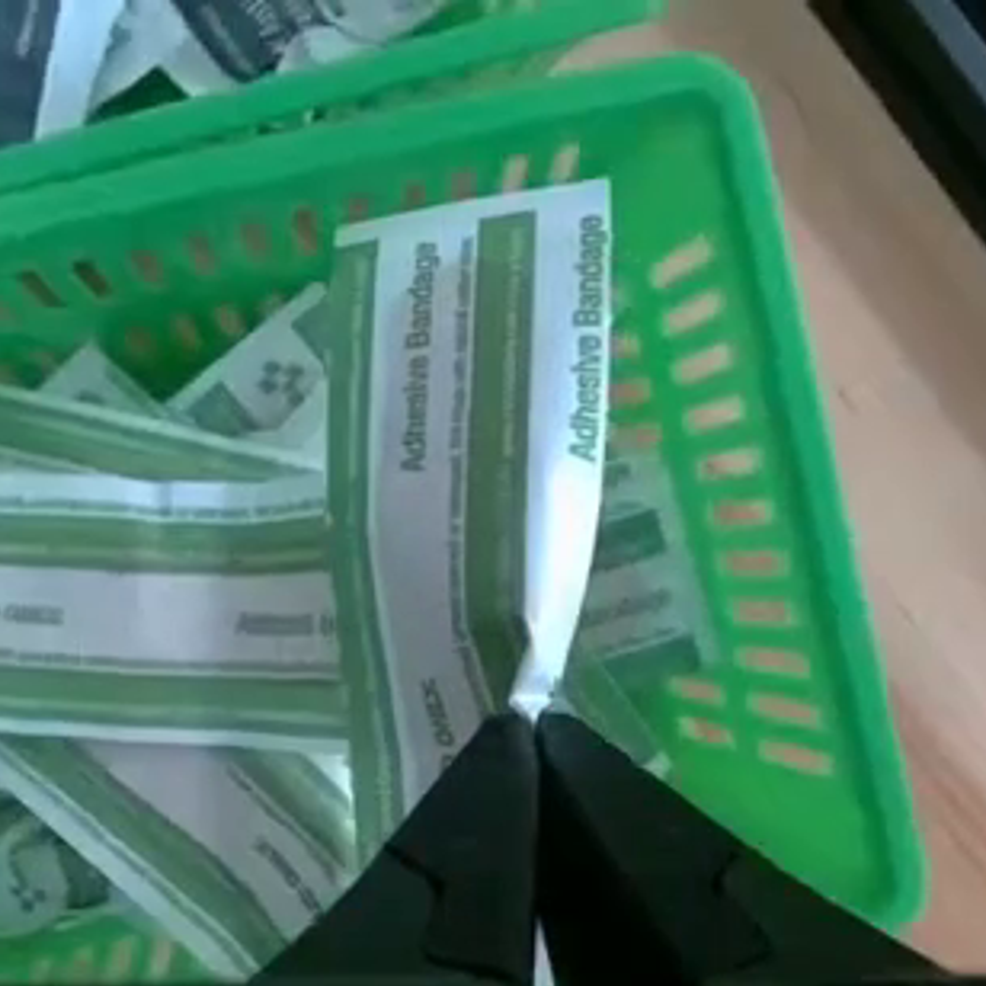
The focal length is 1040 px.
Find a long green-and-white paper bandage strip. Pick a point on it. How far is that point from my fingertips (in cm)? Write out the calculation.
Where the fingertips would meet: at (541, 749), depth ≈ 10.9 cm
Long green-and-white paper bandage strip: at (472, 283), depth ≈ 11.5 cm
Ahead = object depth - fingertip depth = 11.5 - 10.9 = 0.6 cm
Right of the fingertips ≈ -0.7 cm
Down from the fingertips ≈ -5.1 cm
Distance = √(ahead² + right² + down²) = √(0.6² + (-0.7)² + (-5.1)²) = 5.2 cm
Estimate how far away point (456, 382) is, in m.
0.113
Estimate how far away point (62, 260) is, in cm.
12.5
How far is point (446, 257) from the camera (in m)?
0.116
